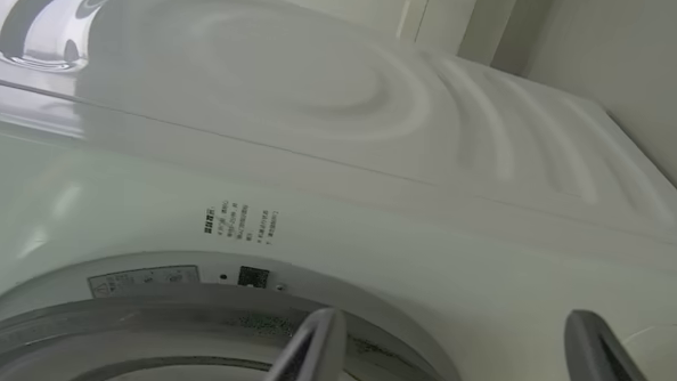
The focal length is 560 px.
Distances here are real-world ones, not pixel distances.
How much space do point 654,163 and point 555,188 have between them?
0.27 m

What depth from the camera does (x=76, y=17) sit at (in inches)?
20.52

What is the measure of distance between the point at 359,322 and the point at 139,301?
0.14 metres

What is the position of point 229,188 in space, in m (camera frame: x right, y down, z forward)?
(-0.070, 0.000, 0.389)

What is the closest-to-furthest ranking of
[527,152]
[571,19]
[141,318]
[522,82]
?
1. [141,318]
2. [527,152]
3. [522,82]
4. [571,19]

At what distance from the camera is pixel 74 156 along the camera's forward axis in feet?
1.24

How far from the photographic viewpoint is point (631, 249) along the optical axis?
43.5cm

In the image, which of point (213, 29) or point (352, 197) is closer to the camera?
point (352, 197)

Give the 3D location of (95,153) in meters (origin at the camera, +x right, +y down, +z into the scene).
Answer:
(-0.148, -0.022, 0.378)

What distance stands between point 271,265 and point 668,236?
0.35m

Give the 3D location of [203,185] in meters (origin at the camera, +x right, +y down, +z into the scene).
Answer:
(-0.087, -0.002, 0.388)

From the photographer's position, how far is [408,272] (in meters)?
0.43

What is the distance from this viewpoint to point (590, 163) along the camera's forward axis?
0.57m

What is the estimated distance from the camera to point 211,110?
0.45 metres

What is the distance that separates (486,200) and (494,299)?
0.08m

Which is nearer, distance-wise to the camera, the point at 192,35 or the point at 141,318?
the point at 141,318

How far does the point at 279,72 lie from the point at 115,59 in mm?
138

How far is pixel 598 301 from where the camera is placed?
1.474ft

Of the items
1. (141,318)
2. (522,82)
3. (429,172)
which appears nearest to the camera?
(141,318)

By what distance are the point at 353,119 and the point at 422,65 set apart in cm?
22.8

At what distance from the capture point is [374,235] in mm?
408

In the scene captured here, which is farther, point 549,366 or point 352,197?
point 549,366

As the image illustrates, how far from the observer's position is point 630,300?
450 mm
